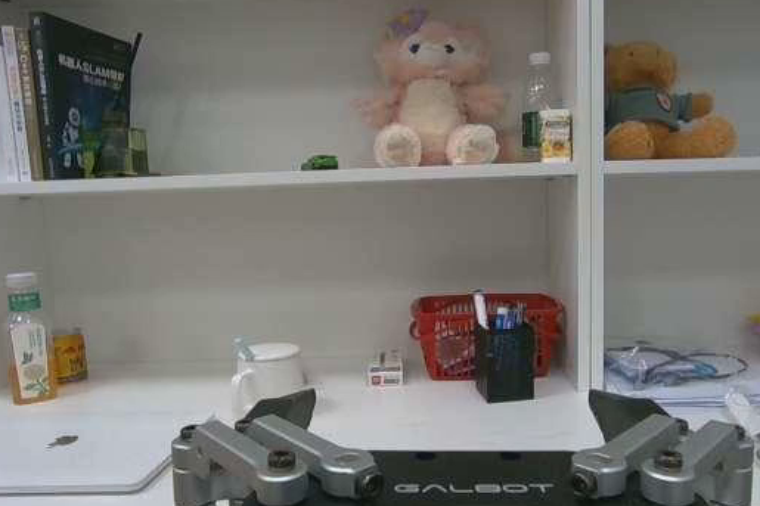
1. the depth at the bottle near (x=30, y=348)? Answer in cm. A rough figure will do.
90 centimetres.
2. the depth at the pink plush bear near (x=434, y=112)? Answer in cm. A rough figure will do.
92 centimetres.
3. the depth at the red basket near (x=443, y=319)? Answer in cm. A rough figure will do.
92 centimetres.
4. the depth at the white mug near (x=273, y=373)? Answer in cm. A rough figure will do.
78 centimetres.
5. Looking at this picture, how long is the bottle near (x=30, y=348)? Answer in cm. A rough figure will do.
20 centimetres.
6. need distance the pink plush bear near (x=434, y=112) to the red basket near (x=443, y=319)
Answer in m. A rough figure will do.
0.33 metres.
